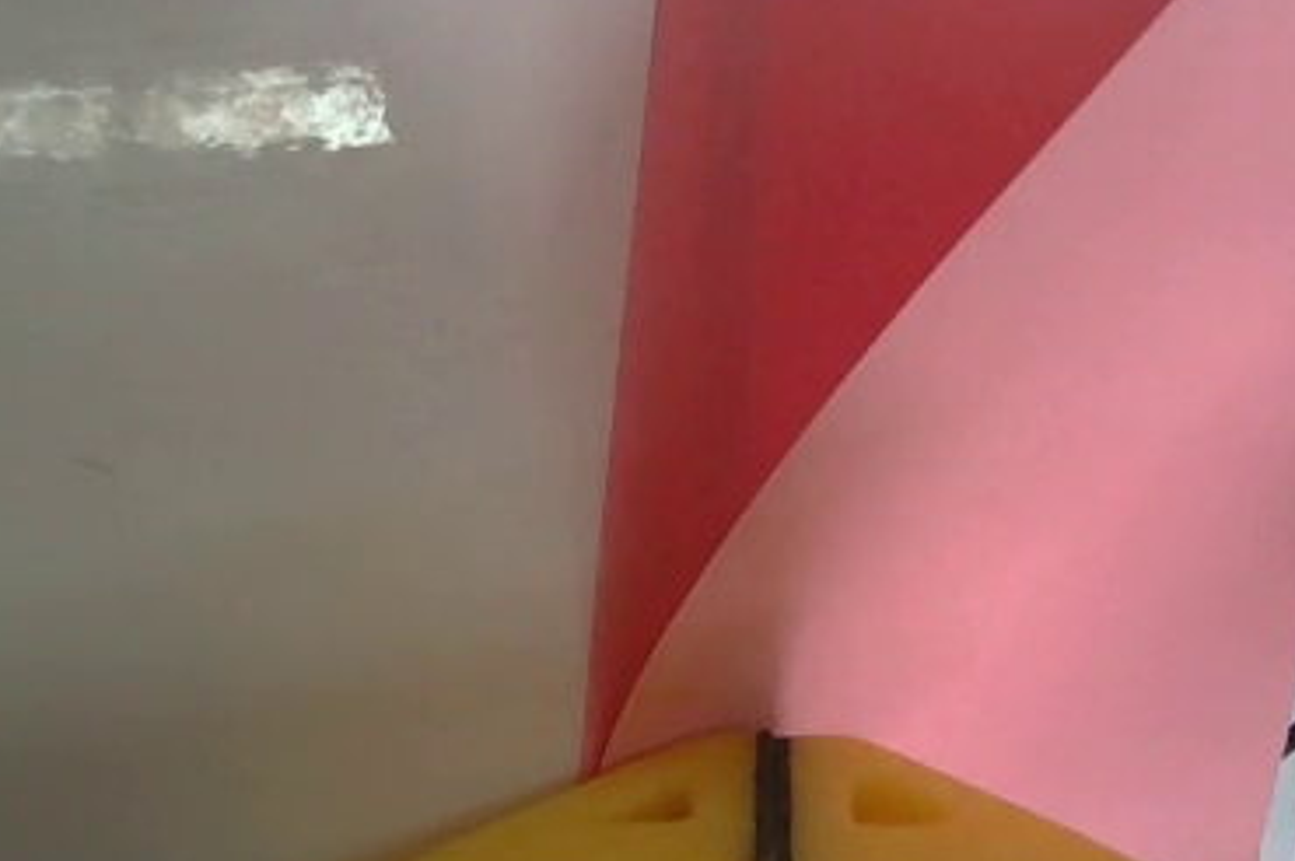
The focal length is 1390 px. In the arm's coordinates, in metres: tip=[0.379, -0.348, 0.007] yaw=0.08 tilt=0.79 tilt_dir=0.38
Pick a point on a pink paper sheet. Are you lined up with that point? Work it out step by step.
Pink paper sheet: pixel (1030, 274)
Going straight down, the gripper lands at: (747, 788)
Gap right in the picture: about 0.029 m
Gap up in the picture: about 0.032 m
Picture right, in the arm's axes = (cos(yaw), sin(yaw)) = (cos(0.08), sin(0.08)) = (0.997, 0.080)
Picture up, in the arm's axes = (-sin(yaw), cos(yaw)) = (-0.080, 0.997)
Move = gap right * picture right + gap up * picture up = 0.029 * (0.997, 0.080) + 0.032 * (-0.080, 0.997) = (0.026, 0.034) m
Goal = tip + move = (0.379, -0.348) + (0.026, 0.034) = (0.405, -0.314) m
Length of the move = sqrt(0.026^2 + 0.034^2) = 0.043 m
Lined up (within 0.02 m)? 0.043 >= 0.02, so no
